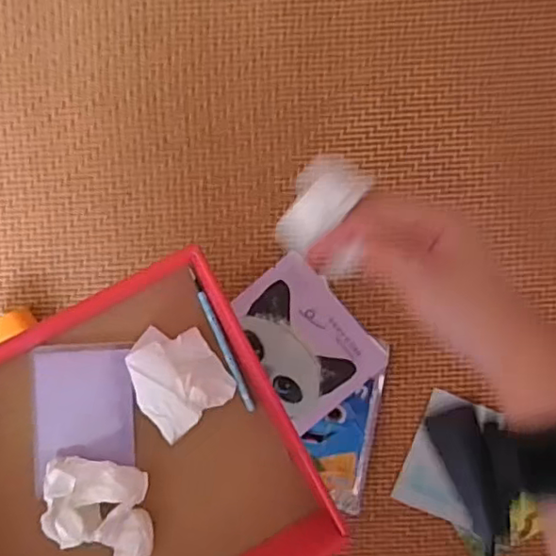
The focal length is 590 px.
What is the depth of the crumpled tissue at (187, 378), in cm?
39.2
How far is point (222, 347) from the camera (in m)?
0.401
